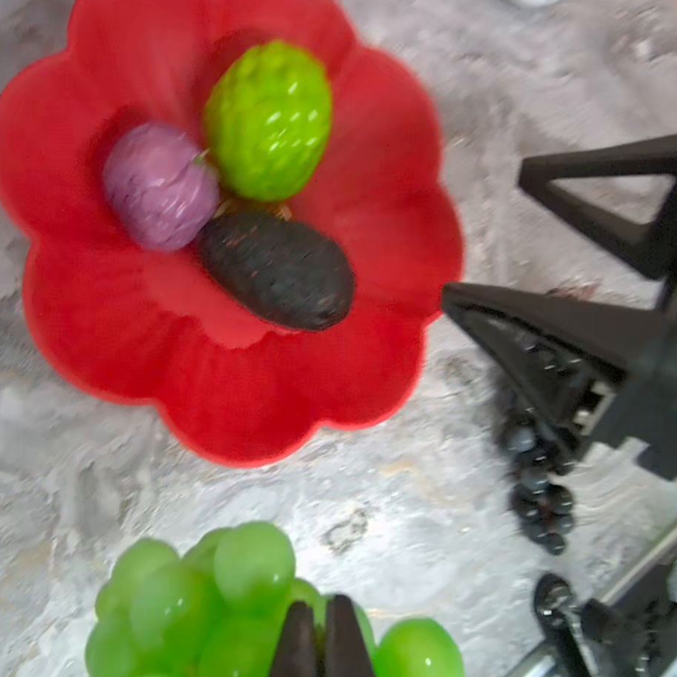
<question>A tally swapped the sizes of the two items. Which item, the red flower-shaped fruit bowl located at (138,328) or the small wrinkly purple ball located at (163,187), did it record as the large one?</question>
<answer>the small wrinkly purple ball</answer>
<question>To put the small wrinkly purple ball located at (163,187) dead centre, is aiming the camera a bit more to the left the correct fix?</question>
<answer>yes</answer>
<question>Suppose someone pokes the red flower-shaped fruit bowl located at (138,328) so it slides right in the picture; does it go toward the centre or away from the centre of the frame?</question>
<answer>toward the centre</answer>
